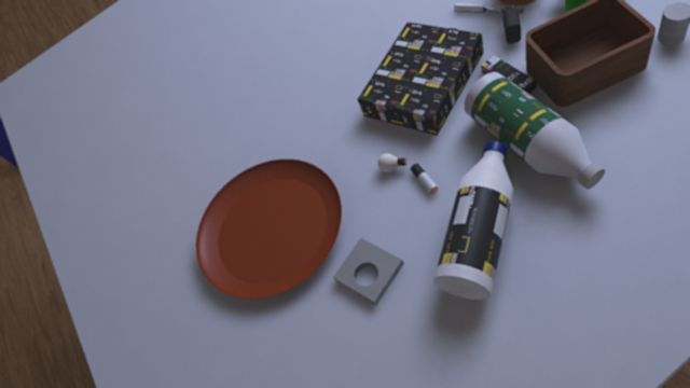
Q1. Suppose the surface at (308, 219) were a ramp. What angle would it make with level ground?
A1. 0°

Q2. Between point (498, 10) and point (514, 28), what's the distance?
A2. 3.1 inches

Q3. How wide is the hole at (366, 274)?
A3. 1.3 inches

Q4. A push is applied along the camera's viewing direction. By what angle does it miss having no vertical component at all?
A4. 54°

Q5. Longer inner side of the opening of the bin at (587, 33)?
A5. 4.9 inches

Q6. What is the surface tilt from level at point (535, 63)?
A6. 90°

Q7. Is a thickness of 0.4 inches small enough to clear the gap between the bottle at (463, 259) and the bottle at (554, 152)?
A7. Nope

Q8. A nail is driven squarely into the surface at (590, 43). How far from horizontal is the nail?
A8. 90°

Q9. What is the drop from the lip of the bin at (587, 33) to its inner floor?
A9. 2.2 inches

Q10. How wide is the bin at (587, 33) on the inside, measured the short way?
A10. 3.5 inches

